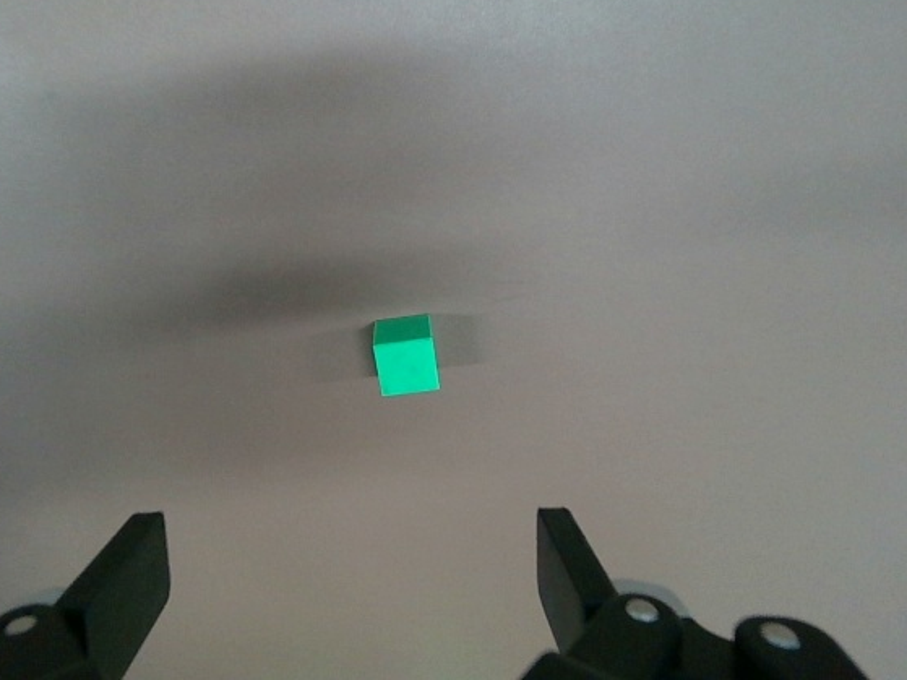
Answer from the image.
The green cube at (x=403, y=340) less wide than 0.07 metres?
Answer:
yes
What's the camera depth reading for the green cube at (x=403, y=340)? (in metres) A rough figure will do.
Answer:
0.37
